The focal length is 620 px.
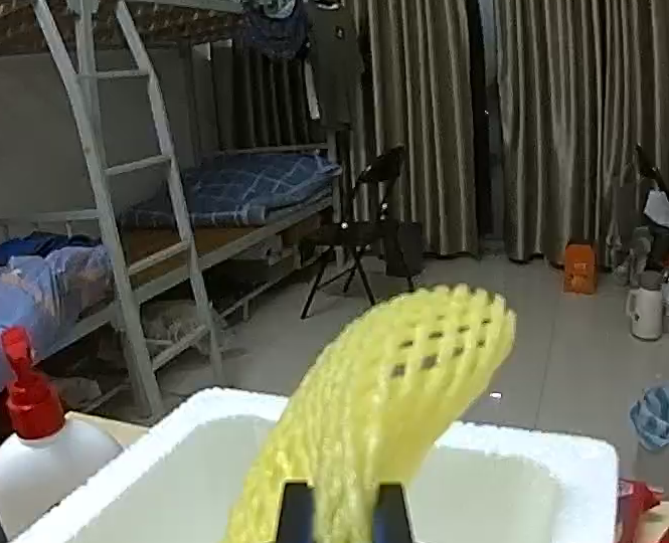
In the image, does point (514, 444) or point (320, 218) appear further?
point (320, 218)

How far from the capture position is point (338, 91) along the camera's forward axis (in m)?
3.397

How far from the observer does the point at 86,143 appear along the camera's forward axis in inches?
64.38

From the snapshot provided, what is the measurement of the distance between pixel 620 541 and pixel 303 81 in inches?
145.92

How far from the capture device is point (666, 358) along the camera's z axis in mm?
2154

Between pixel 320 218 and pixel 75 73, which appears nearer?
pixel 75 73

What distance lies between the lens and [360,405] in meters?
0.116

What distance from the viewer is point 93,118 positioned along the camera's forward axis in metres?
1.659

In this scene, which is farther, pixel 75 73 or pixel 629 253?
pixel 629 253

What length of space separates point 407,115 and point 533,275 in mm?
1177

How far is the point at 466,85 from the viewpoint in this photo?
11.195 ft

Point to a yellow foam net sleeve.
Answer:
(391, 400)

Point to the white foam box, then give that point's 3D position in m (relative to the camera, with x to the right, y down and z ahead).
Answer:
(571, 491), at (0.076, 0.069, 0.178)

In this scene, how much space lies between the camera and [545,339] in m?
2.436

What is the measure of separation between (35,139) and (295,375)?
1704 mm

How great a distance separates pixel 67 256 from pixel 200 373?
901 millimetres

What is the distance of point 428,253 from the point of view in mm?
3720

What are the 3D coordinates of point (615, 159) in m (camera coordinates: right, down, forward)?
(1.518, -0.642, 3.087)

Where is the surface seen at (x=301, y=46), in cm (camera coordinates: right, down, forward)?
(-15.7, -107.3, 280.0)
